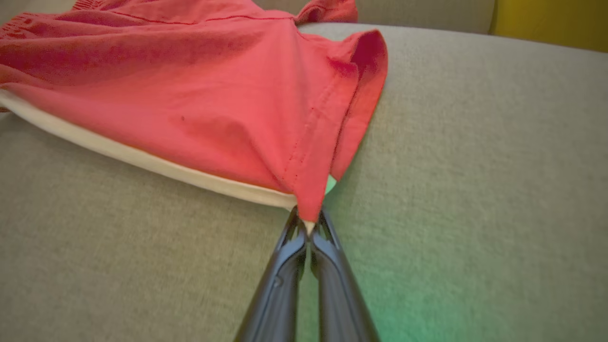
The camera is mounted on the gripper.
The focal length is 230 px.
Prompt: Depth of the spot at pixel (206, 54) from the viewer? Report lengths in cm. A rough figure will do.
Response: 24 centimetres

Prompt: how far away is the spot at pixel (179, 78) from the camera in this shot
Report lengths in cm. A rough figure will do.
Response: 24 centimetres

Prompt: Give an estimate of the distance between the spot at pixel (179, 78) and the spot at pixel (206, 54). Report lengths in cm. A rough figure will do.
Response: 4 centimetres

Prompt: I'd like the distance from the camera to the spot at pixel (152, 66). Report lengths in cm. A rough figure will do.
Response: 25 centimetres

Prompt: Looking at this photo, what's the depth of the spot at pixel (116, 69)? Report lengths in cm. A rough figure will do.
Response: 25 centimetres

